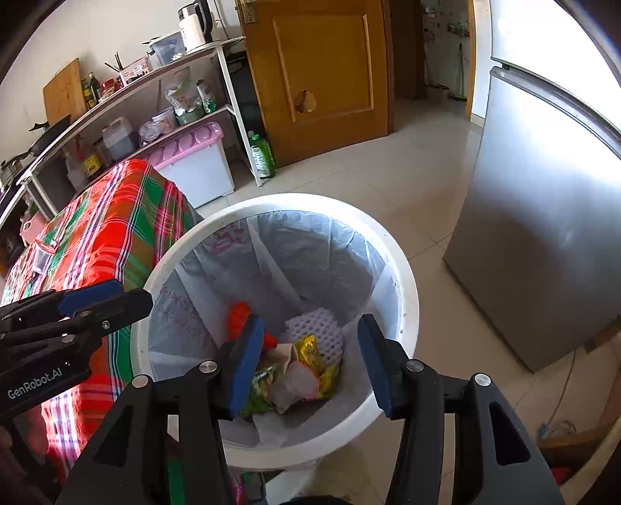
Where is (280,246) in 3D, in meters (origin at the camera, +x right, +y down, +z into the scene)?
(-0.033, -0.018, 0.279)

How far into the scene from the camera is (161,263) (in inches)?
8.39

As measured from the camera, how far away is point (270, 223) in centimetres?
25.8

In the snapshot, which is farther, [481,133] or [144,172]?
[481,133]

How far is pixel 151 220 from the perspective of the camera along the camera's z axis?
0.30m

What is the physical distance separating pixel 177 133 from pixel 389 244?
4.172 feet

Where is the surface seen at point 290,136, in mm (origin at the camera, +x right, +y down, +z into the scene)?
(-92, -635, 1096)

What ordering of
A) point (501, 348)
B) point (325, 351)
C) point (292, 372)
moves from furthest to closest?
1. point (501, 348)
2. point (325, 351)
3. point (292, 372)

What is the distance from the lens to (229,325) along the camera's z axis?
27.0cm

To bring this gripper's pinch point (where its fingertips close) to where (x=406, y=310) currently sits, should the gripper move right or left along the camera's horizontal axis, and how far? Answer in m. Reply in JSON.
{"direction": "right", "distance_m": 0.062}

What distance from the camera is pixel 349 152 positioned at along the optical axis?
122.6 cm

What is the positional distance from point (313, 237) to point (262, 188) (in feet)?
3.08

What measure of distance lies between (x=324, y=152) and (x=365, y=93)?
0.43 metres

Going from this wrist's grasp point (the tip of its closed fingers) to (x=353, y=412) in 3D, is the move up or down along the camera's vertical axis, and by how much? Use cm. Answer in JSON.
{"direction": "down", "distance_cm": 5.0}

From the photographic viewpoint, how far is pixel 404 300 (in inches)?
5.87

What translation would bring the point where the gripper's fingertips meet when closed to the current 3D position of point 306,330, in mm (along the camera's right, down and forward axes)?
(-4, 47, 153)

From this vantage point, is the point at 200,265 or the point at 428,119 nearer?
the point at 200,265

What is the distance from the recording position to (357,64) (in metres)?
0.92

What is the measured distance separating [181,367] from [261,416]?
0.10 metres

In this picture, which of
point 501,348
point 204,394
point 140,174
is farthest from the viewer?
point 501,348

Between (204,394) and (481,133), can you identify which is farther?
(481,133)

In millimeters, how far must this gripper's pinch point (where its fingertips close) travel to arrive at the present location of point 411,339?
63

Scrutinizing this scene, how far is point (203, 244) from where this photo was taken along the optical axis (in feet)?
0.80

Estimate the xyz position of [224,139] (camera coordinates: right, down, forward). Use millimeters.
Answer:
(-481, -701, 1182)

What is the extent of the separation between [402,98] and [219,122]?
2020 mm

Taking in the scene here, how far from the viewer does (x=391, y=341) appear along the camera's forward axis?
9.3 centimetres

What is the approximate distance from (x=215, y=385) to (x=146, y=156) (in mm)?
1347
